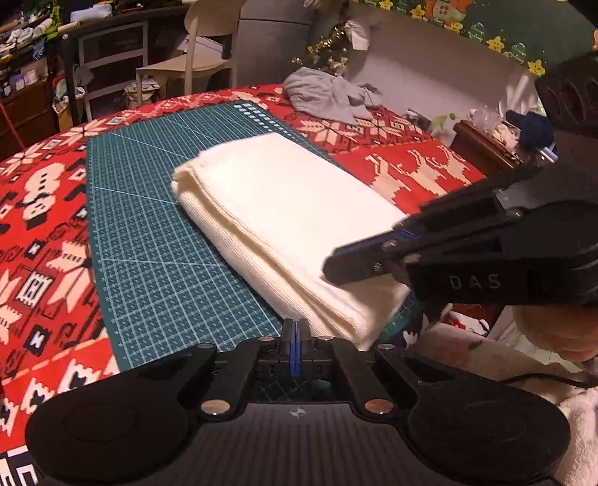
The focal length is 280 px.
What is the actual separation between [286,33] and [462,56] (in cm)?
104.4

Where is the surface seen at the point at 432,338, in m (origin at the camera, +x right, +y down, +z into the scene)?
(0.131, 0.076, 0.244)

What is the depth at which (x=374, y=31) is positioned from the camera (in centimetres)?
107.5

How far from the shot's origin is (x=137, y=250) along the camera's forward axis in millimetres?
208

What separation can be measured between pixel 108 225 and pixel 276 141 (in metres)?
0.188

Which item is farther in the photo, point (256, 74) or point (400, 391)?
point (256, 74)

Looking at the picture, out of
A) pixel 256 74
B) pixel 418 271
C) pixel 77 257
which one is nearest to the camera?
pixel 418 271

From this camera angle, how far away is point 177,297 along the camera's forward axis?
189 mm

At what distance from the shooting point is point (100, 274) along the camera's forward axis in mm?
185

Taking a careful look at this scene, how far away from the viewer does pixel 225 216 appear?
19.0 cm

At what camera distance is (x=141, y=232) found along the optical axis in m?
0.220

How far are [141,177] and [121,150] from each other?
0.090 meters

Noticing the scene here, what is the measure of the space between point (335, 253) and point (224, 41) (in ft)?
5.552

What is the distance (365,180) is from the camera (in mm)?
331

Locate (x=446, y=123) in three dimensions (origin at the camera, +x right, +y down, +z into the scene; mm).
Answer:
(683, -634, 1035)

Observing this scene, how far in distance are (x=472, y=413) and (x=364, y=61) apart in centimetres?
170.7

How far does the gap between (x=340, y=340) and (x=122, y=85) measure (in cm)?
195.9

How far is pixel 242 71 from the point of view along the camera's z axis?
4.464ft

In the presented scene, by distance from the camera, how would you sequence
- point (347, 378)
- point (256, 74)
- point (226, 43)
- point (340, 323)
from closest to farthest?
point (347, 378)
point (340, 323)
point (226, 43)
point (256, 74)

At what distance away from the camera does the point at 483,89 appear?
32.17 inches

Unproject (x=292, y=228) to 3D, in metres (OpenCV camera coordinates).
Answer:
(-0.004, -0.023, 0.196)

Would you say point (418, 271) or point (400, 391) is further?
point (418, 271)

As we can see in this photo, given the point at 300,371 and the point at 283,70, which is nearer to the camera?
the point at 300,371
